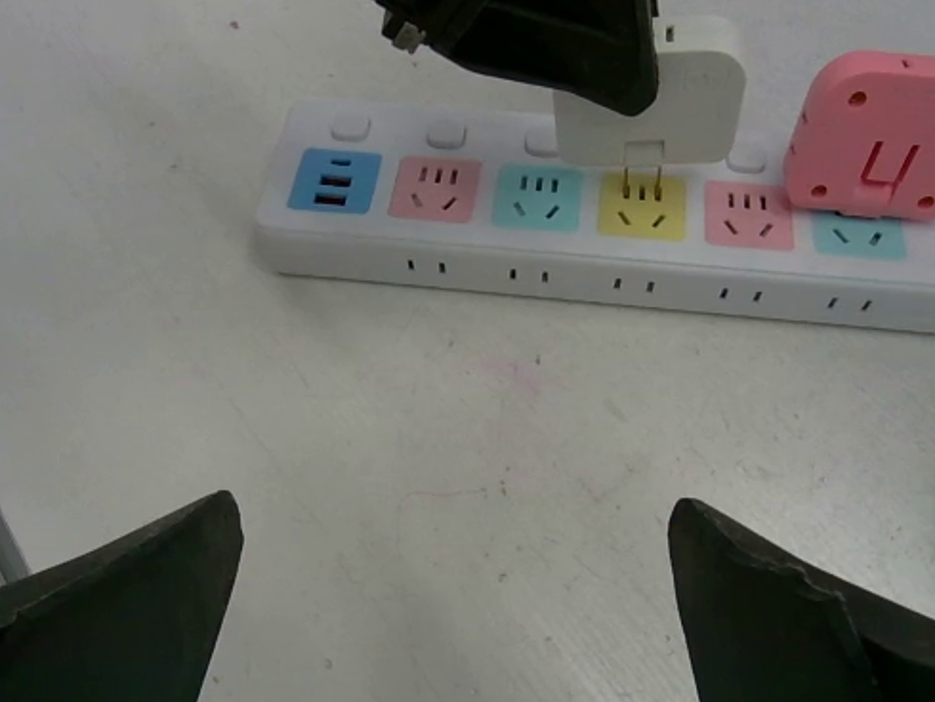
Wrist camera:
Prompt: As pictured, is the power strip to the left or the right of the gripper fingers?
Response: Left.

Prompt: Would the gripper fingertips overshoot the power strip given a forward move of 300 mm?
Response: Yes.

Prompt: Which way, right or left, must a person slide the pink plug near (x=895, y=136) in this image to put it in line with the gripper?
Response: Left.

